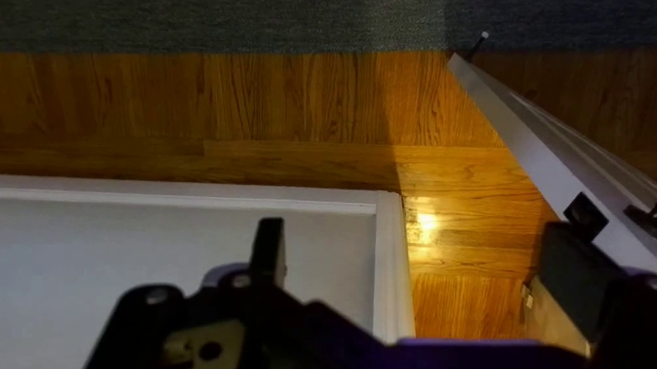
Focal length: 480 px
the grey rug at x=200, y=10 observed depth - 128.4 cm
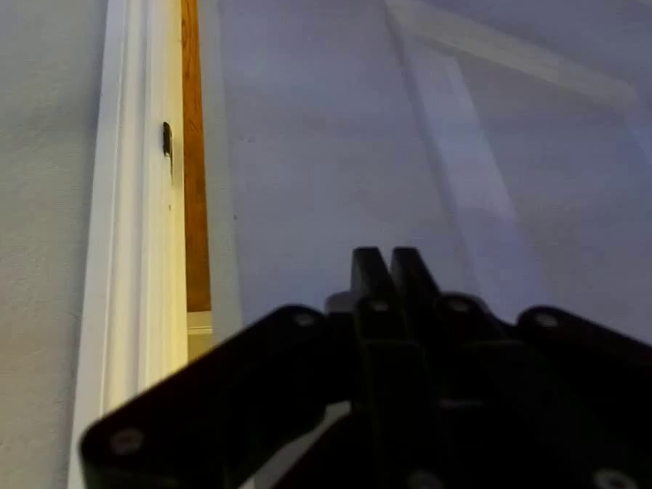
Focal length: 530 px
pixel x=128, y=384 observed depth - 40.1 cm
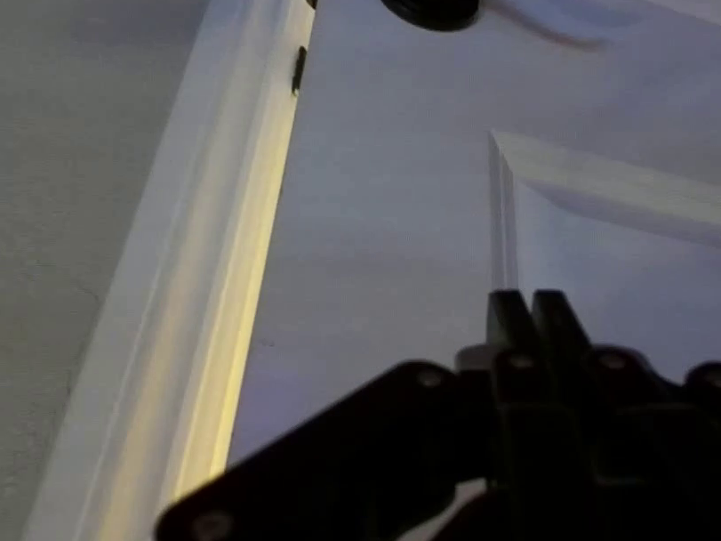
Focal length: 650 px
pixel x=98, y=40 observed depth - 44.6 cm
